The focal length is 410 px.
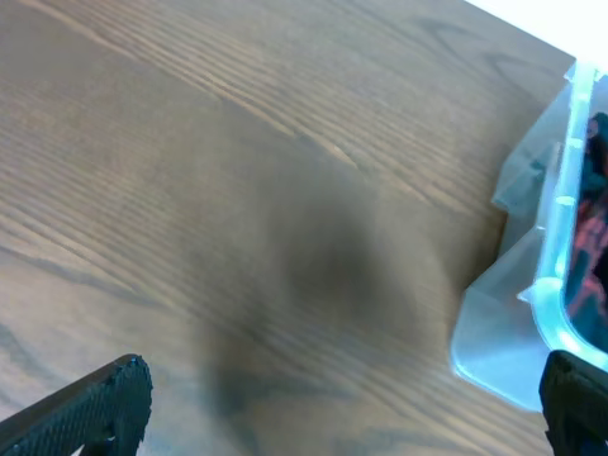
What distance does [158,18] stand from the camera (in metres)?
0.403

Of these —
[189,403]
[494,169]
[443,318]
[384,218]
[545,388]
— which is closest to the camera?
[545,388]

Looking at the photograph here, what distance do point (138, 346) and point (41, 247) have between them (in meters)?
0.095

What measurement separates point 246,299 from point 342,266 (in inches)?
3.09

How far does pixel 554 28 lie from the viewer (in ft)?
1.703

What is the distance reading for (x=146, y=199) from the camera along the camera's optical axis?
317 mm

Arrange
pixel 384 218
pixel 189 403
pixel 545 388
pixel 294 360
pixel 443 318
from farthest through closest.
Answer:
pixel 384 218, pixel 443 318, pixel 294 360, pixel 189 403, pixel 545 388

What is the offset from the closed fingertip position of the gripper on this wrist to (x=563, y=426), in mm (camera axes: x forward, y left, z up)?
(-14, -48, -8)

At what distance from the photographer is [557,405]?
0.083 meters

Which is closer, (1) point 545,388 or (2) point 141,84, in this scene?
(1) point 545,388

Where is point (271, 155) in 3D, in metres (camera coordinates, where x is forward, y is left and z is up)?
(0.357, 0.027, 0.063)

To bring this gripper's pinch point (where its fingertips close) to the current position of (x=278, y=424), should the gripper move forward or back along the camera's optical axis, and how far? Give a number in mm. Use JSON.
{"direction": "forward", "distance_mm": 170}

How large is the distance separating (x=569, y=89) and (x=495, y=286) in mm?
178

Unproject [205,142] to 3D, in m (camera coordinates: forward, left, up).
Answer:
(0.350, 0.081, 0.071)

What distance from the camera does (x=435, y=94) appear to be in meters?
0.435

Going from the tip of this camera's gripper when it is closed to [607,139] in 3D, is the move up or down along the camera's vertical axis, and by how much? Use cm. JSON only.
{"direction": "up", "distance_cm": 9.1}

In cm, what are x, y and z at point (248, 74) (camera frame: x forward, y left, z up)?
(39.4, 5.1, 14.5)

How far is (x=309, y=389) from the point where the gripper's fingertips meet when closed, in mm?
198

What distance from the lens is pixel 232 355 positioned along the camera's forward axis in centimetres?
27.9

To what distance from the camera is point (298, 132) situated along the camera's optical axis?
0.374 metres

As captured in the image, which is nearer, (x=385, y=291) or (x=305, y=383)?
(x=305, y=383)

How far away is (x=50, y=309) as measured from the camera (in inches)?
10.68

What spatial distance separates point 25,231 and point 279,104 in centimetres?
22.2

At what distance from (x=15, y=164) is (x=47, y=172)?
2.2 centimetres

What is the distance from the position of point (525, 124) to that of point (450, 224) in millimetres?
184

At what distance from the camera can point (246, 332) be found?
0.287 metres

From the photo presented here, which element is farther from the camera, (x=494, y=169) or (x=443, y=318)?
(x=494, y=169)
